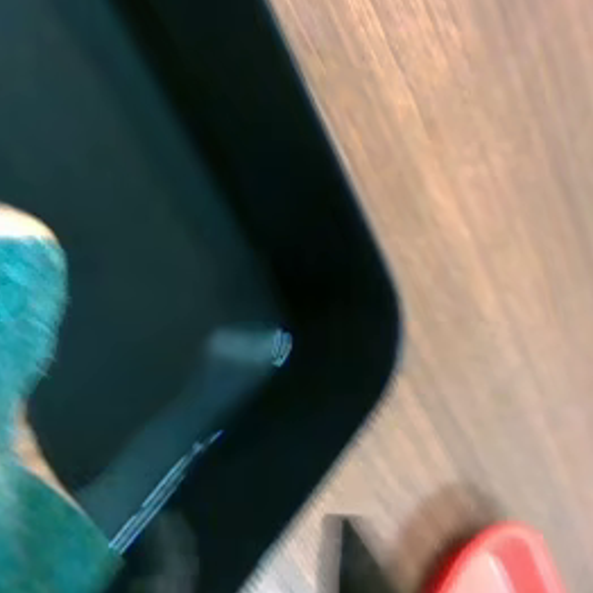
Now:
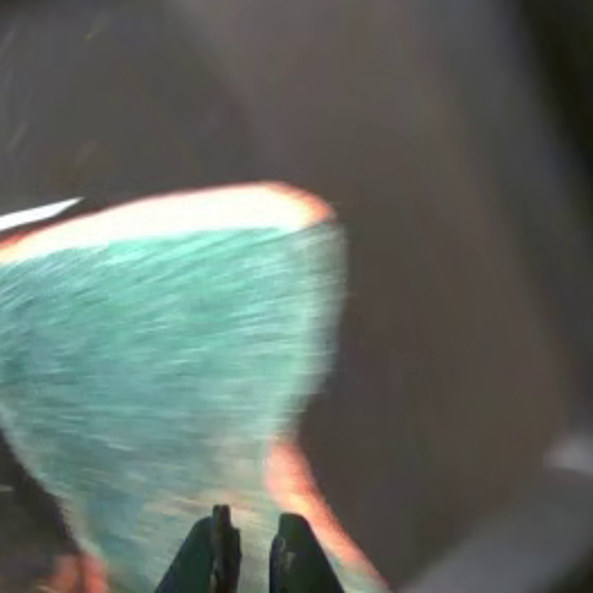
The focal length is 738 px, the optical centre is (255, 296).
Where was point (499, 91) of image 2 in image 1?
[90, 31]
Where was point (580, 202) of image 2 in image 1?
[180, 129]
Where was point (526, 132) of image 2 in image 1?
[121, 68]
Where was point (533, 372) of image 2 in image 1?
[153, 281]
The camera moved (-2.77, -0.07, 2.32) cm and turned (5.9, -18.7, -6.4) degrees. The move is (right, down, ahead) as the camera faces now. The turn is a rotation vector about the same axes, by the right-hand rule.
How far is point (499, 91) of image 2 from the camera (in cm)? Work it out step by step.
In image 1: (90, 31)
Lens distortion: small
Corrected for the turn = (90, 31) rotated by (-5.9, 18.7, 6.4) degrees = (360, 114)
Shift in x = 360 − 499 = -139 px
Pixels from centre = 360 − 255 = 105 px
Depth = (focal length × move right − pixels from centre × move ahead) / shift = (738 × (-2.77) − 105 × 2.32) / (-139) = (-2044.26 − 243.6) / (-139) = -2287.86 / (-139) = 16.5 cm
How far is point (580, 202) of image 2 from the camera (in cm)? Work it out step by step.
In image 1: (180, 129)
Lens distortion: small
Corrected for the turn = (180, 129) rotated by (-5.9, 18.7, 6.4) degrees = (438, 211)
Shift in x = 438 − 580 = -142 px
Pixels from centre = 438 − 255 = 183 px
Depth = (focal length × move right − pixels from centre × move ahead) / shift = (738 × (-2.77) − 183 × 2.32) / (-142) = (-2044.26 − 424.56) / (-142) = -2468.82 / (-142) = 17.4 cm
